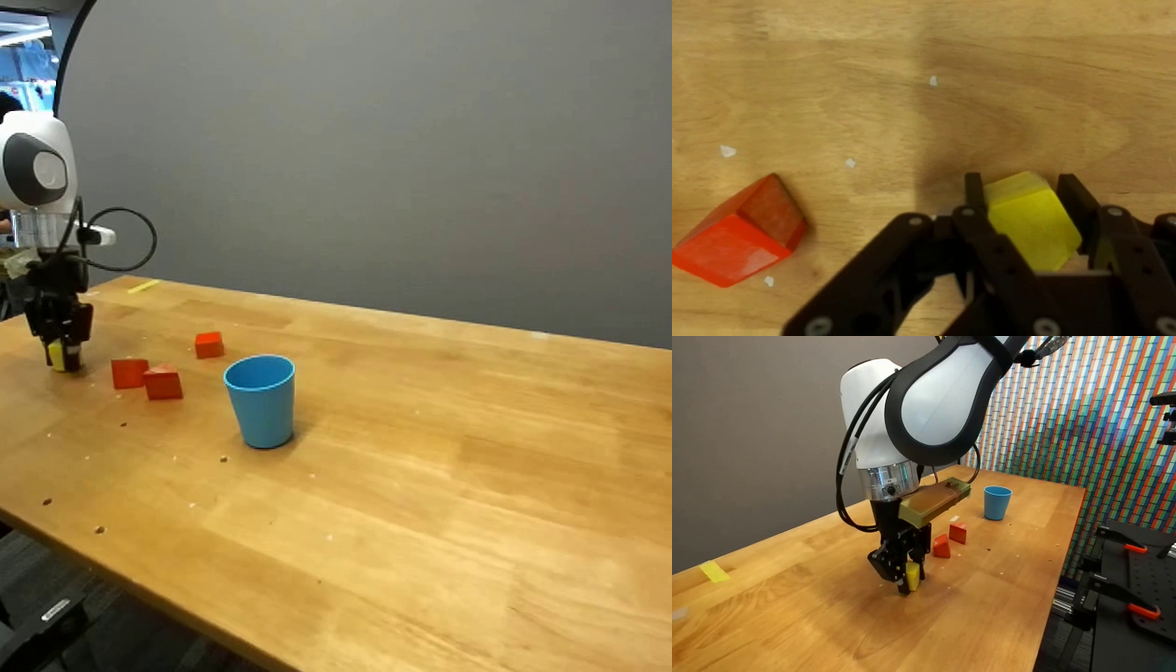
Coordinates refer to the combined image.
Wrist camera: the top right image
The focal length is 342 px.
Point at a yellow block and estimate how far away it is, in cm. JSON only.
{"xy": [1034, 226], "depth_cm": 13.6}
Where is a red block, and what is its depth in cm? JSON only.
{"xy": [734, 245], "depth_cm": 14.2}
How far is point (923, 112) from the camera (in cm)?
16.3
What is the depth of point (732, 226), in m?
0.138
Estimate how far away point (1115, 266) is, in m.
0.093
